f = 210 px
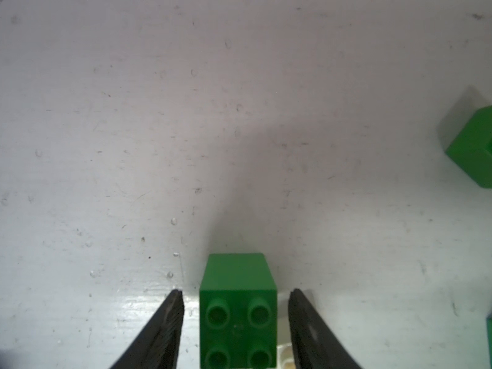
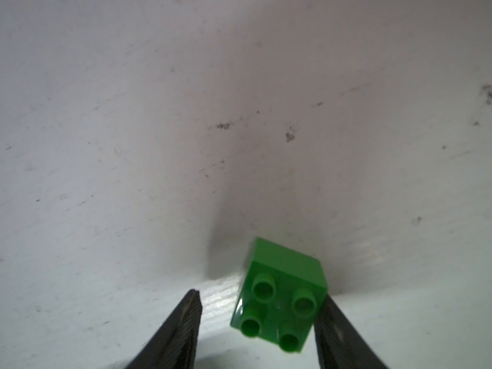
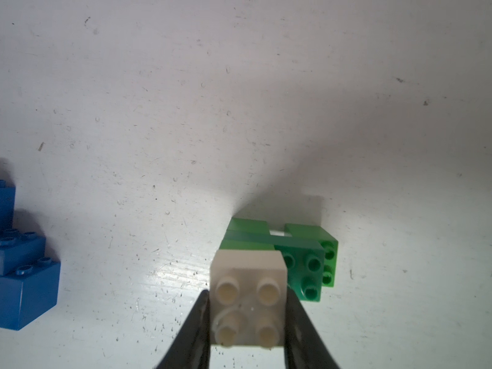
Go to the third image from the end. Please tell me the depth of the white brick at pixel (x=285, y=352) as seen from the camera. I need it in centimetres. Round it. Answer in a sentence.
The distance from the camera to the white brick at pixel (x=285, y=352) is 11 centimetres.

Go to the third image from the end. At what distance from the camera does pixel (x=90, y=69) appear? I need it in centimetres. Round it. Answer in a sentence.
Pixel (x=90, y=69) is at a depth of 11 centimetres.

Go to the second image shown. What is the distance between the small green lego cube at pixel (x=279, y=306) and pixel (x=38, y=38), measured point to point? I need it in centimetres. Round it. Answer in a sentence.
A string stretched from the small green lego cube at pixel (x=279, y=306) to pixel (x=38, y=38) would measure 15 centimetres.

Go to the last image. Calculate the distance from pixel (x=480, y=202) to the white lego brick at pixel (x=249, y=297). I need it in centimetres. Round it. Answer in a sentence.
The Euclidean distance from pixel (x=480, y=202) to the white lego brick at pixel (x=249, y=297) measures 22 centimetres.

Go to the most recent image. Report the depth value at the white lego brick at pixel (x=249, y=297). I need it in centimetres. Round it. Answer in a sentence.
The white lego brick at pixel (x=249, y=297) lies at roughly 8 centimetres from the camera.

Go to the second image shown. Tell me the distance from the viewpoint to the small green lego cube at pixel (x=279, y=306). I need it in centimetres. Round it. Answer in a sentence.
Looking through the camera, the small green lego cube at pixel (x=279, y=306) is about 8 centimetres away.

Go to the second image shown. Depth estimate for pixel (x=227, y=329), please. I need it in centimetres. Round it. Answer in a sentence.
Pixel (x=227, y=329) is at a depth of 11 centimetres.

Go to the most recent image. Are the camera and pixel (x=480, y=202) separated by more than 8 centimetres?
Yes.

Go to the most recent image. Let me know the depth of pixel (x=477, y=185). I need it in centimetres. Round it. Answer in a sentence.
Looking through the camera, pixel (x=477, y=185) is about 18 centimetres away.

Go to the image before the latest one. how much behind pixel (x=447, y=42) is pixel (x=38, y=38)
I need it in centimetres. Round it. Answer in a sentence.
The difference in camera distance, pixel (x=38, y=38) minus pixel (x=447, y=42), is 2 centimetres.

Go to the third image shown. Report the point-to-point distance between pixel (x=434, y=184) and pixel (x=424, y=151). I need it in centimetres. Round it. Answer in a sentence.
Between pixel (x=434, y=184) and pixel (x=424, y=151), the distance is 3 centimetres.

